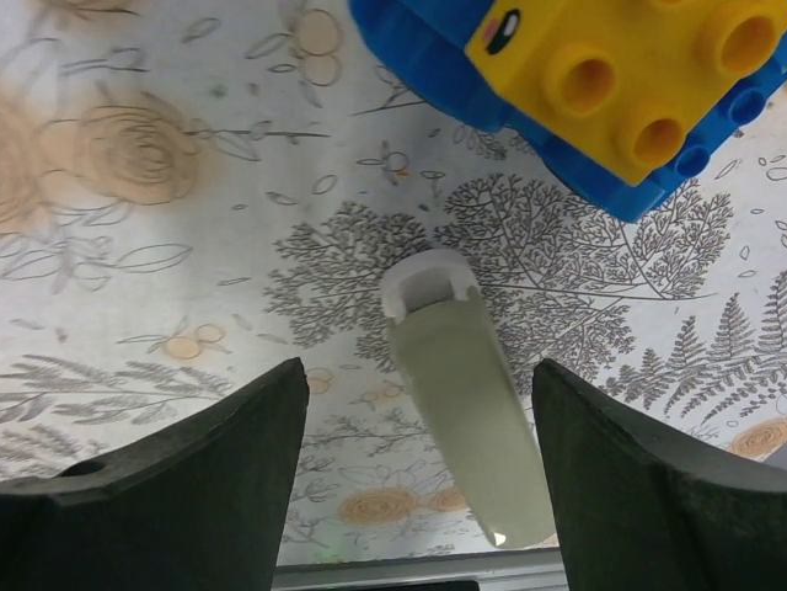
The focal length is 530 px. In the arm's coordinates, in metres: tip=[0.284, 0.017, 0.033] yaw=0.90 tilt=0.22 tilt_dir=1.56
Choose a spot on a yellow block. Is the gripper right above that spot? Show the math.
Yellow block: at (616, 68)
Where the gripper would land: (417, 366)
Error right in the picture ≈ 0.022 m
Error up in the picture ≈ 0.089 m
Picture right, in the arm's axes = (cos(yaw), sin(yaw)) = (cos(0.90), sin(0.90)) = (0.622, 0.783)
Picture up, in the arm's axes = (-sin(yaw), cos(yaw)) = (-0.783, 0.622)
Move = error right × picture right + error up × picture up = 0.022 × (0.622, 0.783) + 0.089 × (-0.783, 0.622) = (-0.056, 0.073) m
New position = tip + move = (0.284, 0.017) + (-0.056, 0.073) = (0.228, 0.090) m
Distance to move = √((-0.056)² + 0.073²) = 0.092 m
Lined up (within 0.02 m)? 0.092 ≥ 0.02, so no
